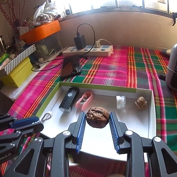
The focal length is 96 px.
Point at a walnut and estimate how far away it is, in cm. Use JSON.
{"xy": [97, 119], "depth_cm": 10.5}
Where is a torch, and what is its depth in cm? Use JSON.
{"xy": [69, 99], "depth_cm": 21.6}
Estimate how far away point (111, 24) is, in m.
0.420
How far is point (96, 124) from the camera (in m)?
0.107
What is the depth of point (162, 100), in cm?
19.8
